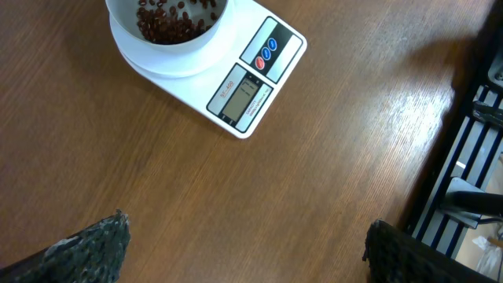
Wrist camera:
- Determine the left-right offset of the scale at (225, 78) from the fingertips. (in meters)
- It's 0.031 meters left.
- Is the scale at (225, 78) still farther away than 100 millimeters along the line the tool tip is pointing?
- Yes.
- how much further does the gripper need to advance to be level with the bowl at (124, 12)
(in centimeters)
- Around 22.4 centimeters forward.
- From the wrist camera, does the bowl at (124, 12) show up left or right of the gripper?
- I'm going with left.
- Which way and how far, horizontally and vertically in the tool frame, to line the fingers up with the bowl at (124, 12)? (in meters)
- It's 0.132 meters left and 0.078 meters up.
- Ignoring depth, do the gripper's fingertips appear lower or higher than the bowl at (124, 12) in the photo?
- The gripper's fingertips are lower in the photo.
